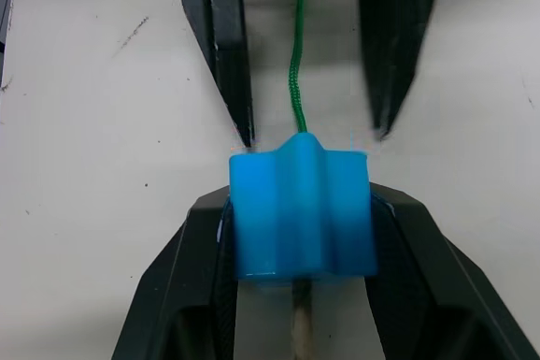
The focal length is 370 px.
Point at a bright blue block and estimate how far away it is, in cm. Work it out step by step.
Location: (301, 195)
Edge pixels: (295, 135), (307, 276)
Apparent size = sqrt((307 - 295)^2 + (276 - 135)^2) = 142 px
Real size: about 2.9 cm
Depth = focal length * real size / apparent size = 370 * 2.9 / 142 = 7.6 cm
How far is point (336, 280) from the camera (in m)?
0.081
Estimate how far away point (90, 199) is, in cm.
10.4
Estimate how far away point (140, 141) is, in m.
0.111
